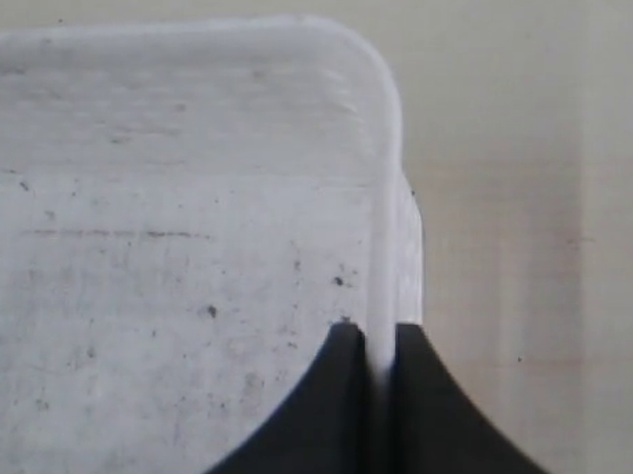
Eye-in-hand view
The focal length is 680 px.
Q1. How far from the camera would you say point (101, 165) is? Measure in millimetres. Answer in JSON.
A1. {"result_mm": 202}

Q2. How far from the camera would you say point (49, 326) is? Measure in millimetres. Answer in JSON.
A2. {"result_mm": 205}

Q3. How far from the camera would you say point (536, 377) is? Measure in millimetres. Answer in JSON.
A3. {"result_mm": 179}

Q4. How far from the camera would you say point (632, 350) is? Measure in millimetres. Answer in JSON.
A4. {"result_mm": 173}

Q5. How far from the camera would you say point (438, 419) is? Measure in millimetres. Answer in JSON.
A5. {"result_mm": 86}

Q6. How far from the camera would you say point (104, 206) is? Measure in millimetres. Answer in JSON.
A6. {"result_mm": 204}

